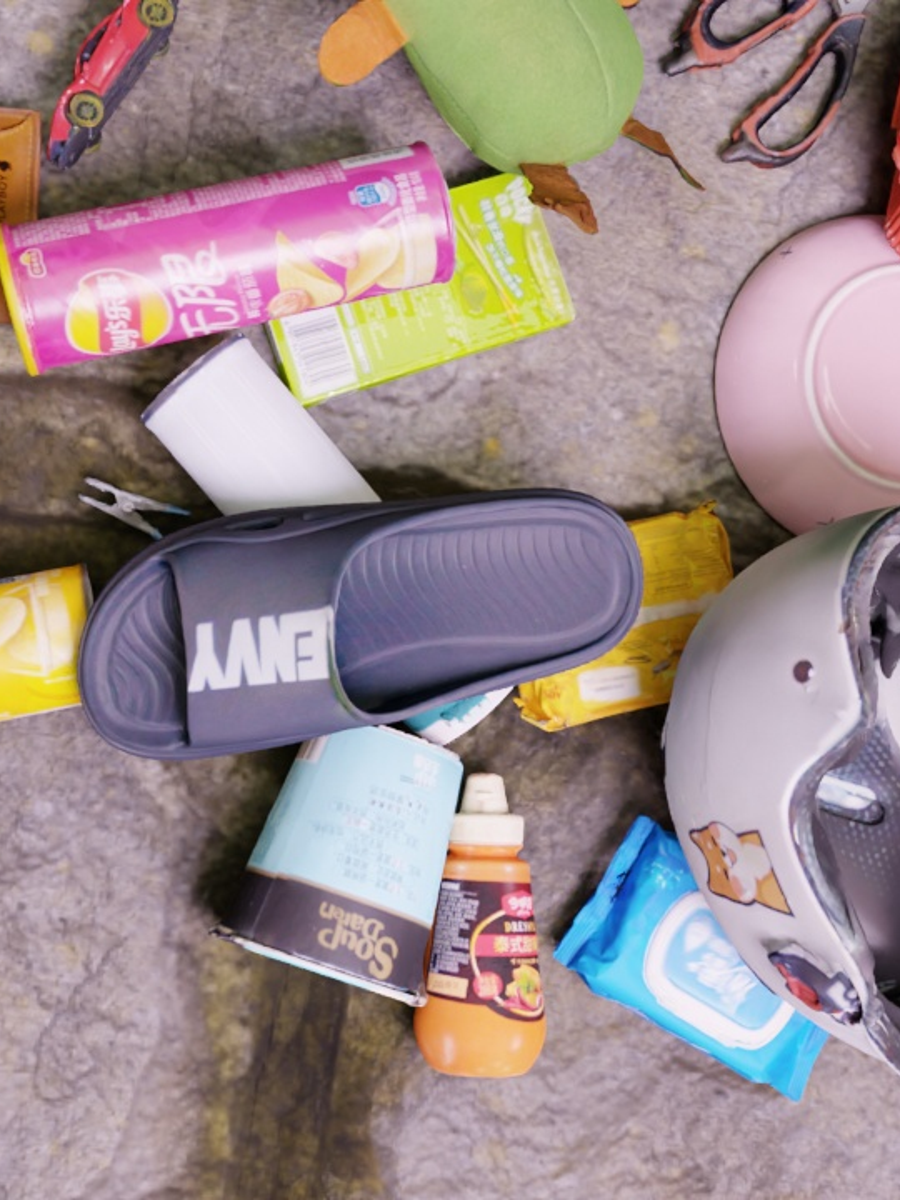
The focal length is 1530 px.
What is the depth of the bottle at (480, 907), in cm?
77.8
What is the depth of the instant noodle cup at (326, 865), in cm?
74.8
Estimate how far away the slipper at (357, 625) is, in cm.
68.7
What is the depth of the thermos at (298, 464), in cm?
76.2
